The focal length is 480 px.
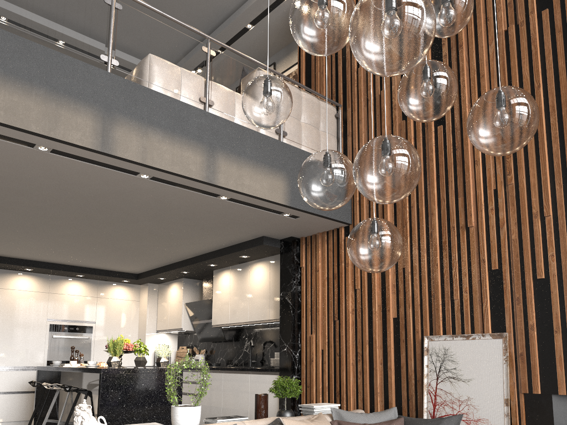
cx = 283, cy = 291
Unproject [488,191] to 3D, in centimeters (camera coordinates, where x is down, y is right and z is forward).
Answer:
(-82, 167, 394)

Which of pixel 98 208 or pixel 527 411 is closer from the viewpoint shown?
pixel 527 411

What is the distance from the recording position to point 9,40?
3.01 metres

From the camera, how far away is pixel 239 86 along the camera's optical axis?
432 cm

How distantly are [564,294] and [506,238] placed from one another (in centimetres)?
62

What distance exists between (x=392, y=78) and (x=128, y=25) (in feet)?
8.28

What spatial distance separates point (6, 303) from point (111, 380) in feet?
10.9

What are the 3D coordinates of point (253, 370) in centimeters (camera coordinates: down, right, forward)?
(95, -36, 584)

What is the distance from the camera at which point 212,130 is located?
3.98m

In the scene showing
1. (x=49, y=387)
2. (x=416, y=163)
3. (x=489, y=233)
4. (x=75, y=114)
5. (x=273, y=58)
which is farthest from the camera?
(x=273, y=58)

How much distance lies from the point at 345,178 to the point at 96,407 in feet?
15.4

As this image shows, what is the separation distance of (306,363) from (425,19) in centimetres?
436

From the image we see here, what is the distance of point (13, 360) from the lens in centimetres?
704

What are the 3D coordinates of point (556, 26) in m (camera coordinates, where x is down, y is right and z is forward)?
(-2.01, 2.07, 3.67)

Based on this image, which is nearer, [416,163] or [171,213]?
[416,163]

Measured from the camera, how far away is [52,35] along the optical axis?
3272mm

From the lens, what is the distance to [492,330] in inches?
150

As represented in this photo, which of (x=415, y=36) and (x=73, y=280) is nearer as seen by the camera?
(x=415, y=36)

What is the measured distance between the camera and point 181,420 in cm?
339

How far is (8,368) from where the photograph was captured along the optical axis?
699 centimetres

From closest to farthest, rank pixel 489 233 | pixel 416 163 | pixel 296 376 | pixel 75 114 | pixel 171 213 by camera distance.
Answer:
pixel 416 163 < pixel 75 114 < pixel 489 233 < pixel 171 213 < pixel 296 376

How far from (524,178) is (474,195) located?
41 centimetres

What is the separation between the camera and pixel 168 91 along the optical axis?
3856 mm
